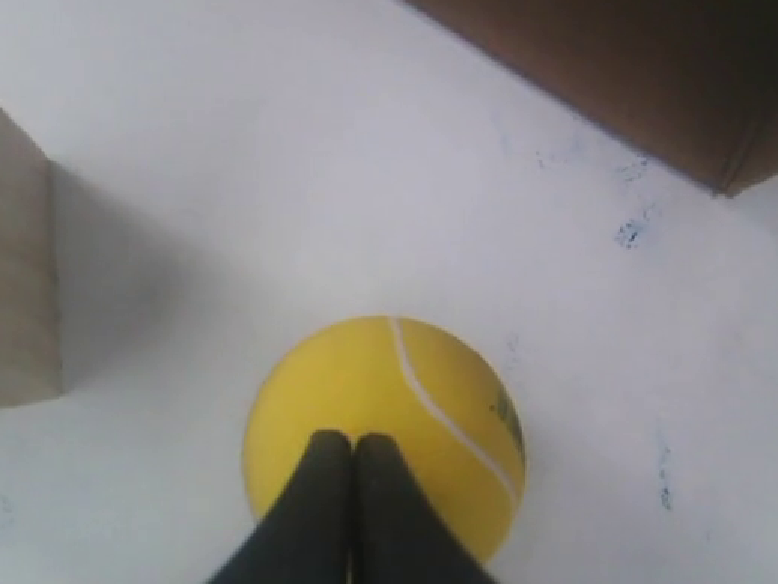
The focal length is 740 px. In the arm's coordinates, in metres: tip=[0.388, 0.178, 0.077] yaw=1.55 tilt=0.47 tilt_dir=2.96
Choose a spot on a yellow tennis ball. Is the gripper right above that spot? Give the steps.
Yellow tennis ball: at (401, 378)
Going straight down, the gripper lands at: (322, 448)
Offset right in the image ≈ 0.009 m
Offset up in the image ≈ 0.018 m
Image right, in the arm's axes = (cos(yaw), sin(yaw)) = (cos(1.55), sin(1.55)) = (0.021, 1.000)
Image up, in the arm's axes = (-sin(yaw), cos(yaw)) = (-1.000, 0.021)
Move = offset right × image right + offset up × image up = 0.009 × (0.021, 1.000) + 0.018 × (-1.000, 0.021) = (-0.018, 0.009) m
Goal = tip + move = (0.388, 0.178) + (-0.018, 0.009) = (0.370, 0.187) m
Distance to move = √((-0.018)² + 0.009²) = 0.02012 m
Lined up (within 0.02 m)? 0.02012 ≥ 0.02, so no
